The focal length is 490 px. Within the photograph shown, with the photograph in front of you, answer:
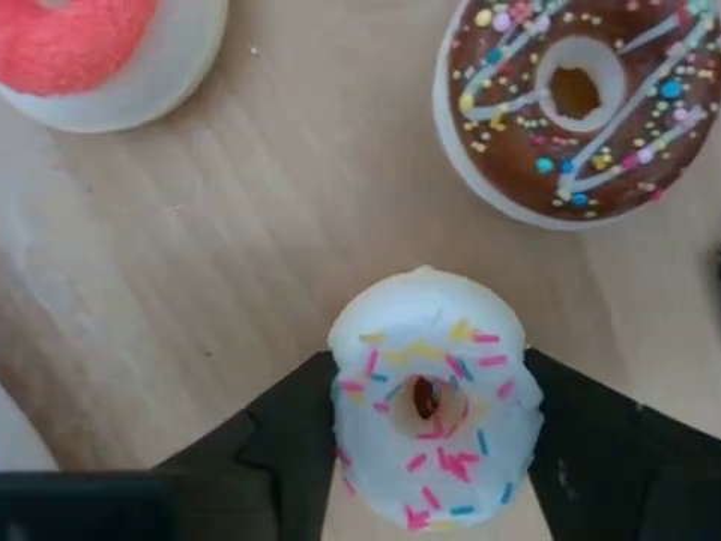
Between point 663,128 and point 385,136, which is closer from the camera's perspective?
point 663,128

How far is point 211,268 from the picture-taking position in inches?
4.26

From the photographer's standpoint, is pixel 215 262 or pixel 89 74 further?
pixel 215 262

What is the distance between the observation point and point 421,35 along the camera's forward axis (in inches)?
3.81

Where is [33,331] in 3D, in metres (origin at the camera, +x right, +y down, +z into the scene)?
(-0.075, 0.014, 0.113)

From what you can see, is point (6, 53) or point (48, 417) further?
point (48, 417)

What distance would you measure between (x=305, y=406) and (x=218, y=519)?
0.106 feet

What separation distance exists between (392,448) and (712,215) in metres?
0.08

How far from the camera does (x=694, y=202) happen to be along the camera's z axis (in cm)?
10.0

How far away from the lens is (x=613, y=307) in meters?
0.10

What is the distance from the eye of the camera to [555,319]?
106 mm

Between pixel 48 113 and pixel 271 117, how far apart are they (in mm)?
39

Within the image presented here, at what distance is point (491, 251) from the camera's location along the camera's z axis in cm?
10.4

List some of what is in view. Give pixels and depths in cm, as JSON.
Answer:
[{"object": "tiny red donut", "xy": [57, 38], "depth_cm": 7.8}, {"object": "tiny whitish-pink donut", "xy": [434, 404], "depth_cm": 9.9}, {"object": "tiny brown donut", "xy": [582, 90], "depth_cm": 8.4}]

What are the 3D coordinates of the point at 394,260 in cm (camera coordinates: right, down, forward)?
(0.7, -0.2, 10.6)

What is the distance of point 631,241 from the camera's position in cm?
10.2

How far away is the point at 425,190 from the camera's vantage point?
4.03 inches

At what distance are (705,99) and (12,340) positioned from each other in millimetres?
148
